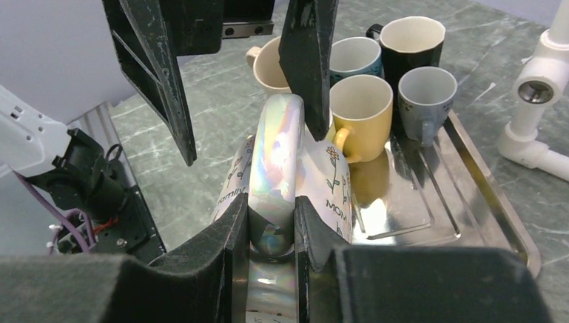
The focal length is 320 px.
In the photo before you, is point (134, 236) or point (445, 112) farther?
point (134, 236)

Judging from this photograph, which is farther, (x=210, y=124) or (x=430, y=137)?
(x=210, y=124)

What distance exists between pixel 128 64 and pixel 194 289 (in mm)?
160

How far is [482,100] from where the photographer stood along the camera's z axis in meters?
0.474

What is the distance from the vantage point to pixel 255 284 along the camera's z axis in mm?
127

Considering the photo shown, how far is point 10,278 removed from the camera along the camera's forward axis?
33 millimetres

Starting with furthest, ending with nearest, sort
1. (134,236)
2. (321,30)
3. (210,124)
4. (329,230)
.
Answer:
(210,124) → (134,236) → (321,30) → (329,230)

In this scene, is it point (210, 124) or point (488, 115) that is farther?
point (210, 124)

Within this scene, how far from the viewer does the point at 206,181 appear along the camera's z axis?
0.515 meters

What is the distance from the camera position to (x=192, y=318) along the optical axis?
0.188 feet

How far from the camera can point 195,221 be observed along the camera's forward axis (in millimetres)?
478

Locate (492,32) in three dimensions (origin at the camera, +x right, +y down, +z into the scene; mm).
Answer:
(362, -225, 549)

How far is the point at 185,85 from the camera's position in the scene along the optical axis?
0.681 metres

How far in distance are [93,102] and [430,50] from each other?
2.213ft

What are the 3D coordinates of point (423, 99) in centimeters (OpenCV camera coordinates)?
(18.9, -8.4, 43.1)

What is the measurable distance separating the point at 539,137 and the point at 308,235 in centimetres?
46.7

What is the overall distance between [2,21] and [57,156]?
1.074 feet

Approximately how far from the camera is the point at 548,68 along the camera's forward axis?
0.281 meters

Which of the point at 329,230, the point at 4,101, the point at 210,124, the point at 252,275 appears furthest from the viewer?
the point at 210,124

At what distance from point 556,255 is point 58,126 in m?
0.598

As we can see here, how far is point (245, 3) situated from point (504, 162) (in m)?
0.389

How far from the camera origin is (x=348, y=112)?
445mm

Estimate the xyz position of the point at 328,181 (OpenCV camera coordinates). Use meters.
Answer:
(0.024, 0.011, 0.174)
